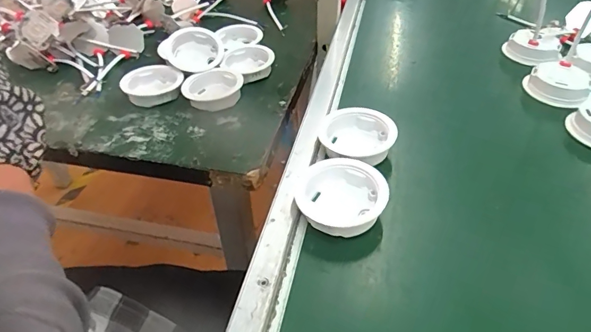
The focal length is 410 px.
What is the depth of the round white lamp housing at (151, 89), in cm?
51.8
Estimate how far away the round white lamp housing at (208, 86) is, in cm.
51.4
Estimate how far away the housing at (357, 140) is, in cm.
39.3
